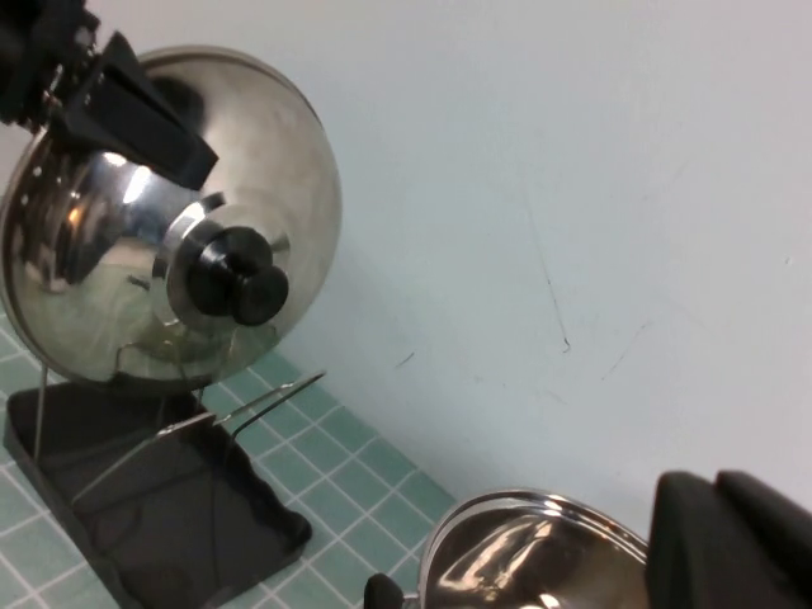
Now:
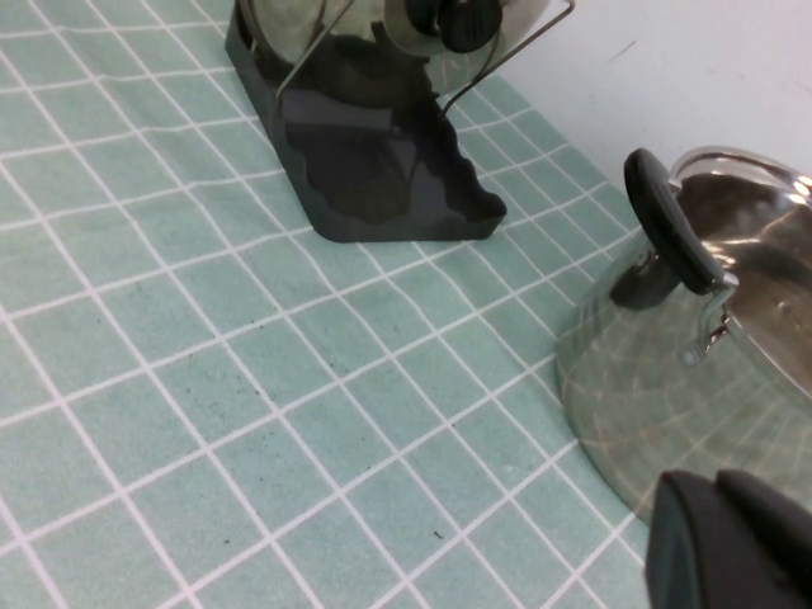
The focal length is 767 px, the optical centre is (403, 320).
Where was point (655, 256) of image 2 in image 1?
out of view
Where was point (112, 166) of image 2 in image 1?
out of view
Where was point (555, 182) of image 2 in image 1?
[362, 485]
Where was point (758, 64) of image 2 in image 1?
[513, 372]
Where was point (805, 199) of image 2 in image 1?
[559, 512]
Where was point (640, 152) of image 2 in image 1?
[375, 582]
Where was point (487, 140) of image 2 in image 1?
[296, 453]
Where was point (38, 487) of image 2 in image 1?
out of view
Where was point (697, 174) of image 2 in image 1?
[456, 523]
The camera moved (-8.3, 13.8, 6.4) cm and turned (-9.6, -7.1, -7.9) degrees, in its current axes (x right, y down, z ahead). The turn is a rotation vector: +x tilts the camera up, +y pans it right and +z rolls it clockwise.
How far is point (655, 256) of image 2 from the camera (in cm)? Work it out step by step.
Match in image 1: out of view, so can't triangulate
Depth by eye ~ 37.5 cm
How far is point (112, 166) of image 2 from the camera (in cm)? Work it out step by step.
Match in image 1: out of view, so can't triangulate
Depth by eye ~ 42.0 cm
